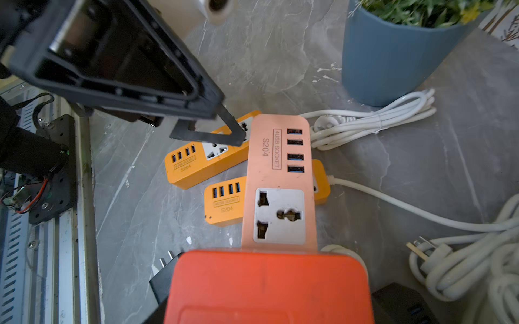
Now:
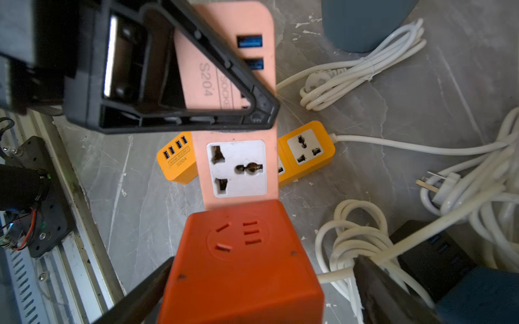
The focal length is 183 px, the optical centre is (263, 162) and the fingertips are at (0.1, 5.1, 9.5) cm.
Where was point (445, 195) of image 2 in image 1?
[433, 265]
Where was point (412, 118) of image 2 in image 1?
[413, 178]
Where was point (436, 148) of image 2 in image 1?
[433, 214]
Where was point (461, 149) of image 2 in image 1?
[458, 222]
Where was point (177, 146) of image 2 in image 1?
[185, 153]
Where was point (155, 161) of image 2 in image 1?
[162, 162]
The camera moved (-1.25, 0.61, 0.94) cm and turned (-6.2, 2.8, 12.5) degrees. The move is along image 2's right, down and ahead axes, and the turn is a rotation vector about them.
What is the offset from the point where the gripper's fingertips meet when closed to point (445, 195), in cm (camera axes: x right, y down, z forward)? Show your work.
In image 1: (433, 265)
Lens distortion: small
Corrected for the turn = (433, 265) rotated by (6.2, -2.8, -12.5) degrees = (425, 203)
Shift in x = 425 - 445 = -20 px
Pixels from centre = 425 - 263 = 162 px
Depth = (focal length × move right - pixels from centre × move ahead) / shift = (183 × (-1.25) - 162 × 0.94) / (-20) = (-228.75 - 152.28) / (-20) = -381.03 / (-20) = 19.1 cm
Right of the camera = (x - centre x) × depth / focal length = (445 - 263) × 19.1 / 183 = 19.0 cm
Down from the camera = (y - centre y) × depth / focal length = (195 - 162) × 19.1 / 183 = 3.4 cm
From the fingertips = (right, down, depth) - fingertips = (19.0, 3.4, 19.1) - (0.1, 5.1, 9.5) = (18.9, -1.7, 9.6) cm
Between the fingers? no
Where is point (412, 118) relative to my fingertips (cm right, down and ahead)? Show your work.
In image 1: (413, 178)
Lens distortion: small
Corrected for the turn = (413, 178) rotated by (6.2, -2.8, -12.5) degrees = (397, 127)
Shift in x = 397 - 412 = -15 px
Pixels from centre = 397 - 263 = 134 px
Depth = (focal length × move right - pixels from centre × move ahead) / shift = (183 × (-1.25) - 134 × 0.94) / (-15) = (-228.75 - 125.96) / (-15) = -354.71 / (-15) = 23.6 cm
Right of the camera ≈ 19.2 cm
Down from the camera ≈ -5.4 cm
From the fingertips = (right, down, depth) - fingertips = (19.2, -5.4, 23.6) - (0.1, 5.1, 9.5) = (19.1, -10.5, 14.1) cm
Between the fingers? no
